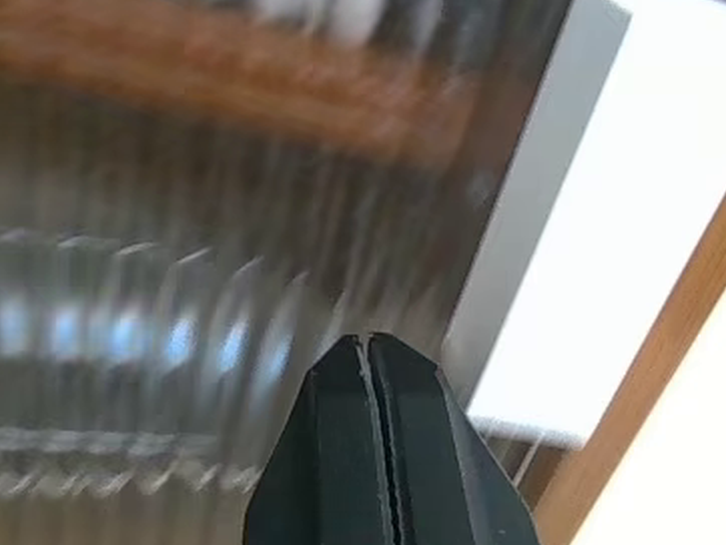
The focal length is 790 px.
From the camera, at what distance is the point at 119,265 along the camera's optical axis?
10.8 centimetres

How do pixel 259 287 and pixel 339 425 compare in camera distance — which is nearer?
pixel 339 425

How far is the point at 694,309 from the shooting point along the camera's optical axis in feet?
0.355

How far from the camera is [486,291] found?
0.094 m

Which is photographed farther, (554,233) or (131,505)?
(131,505)

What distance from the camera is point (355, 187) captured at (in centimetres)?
10.6

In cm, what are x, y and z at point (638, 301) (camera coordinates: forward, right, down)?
(9.6, 3.2, 0.4)

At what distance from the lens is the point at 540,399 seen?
9.9 centimetres

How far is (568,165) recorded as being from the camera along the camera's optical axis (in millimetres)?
83

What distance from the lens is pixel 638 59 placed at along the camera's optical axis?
0.080 m

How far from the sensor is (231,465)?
13.0 centimetres

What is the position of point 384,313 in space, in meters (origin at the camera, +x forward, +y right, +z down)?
(0.117, 0.003, 0.006)

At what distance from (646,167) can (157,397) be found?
78mm

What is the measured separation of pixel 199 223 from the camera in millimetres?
106

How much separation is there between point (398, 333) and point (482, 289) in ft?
0.087

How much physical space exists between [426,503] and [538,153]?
39 millimetres

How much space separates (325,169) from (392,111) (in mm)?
11

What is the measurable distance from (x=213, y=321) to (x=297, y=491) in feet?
0.149

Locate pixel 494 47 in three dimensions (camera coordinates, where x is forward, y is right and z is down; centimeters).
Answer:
(9.8, 1.6, -2.7)

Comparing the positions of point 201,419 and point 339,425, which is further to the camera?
point 201,419
